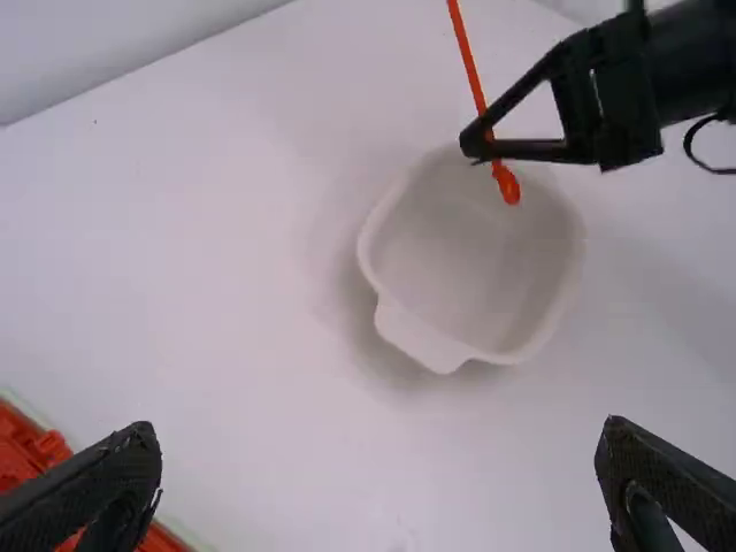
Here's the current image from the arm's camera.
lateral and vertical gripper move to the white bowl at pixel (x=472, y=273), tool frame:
right: 3 inches, down: 3 inches
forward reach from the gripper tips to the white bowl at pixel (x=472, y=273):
10 inches
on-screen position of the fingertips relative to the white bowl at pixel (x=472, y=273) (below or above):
below
